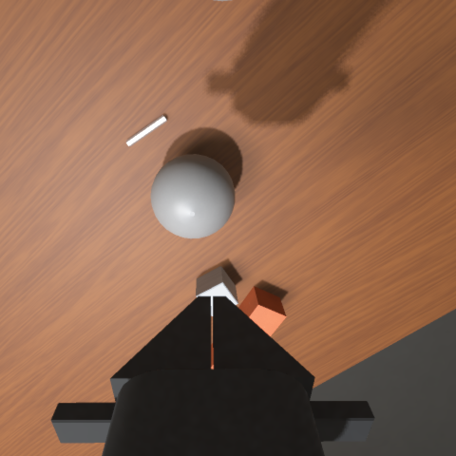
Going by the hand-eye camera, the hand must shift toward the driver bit up.
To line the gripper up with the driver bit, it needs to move 5 cm left.
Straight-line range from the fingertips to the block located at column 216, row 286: 16 cm.
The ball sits 10 cm from the gripper's fingertips.
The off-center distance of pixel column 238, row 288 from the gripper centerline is 3 cm right.
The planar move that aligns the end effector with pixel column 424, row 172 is 19 cm right and 0 cm up.
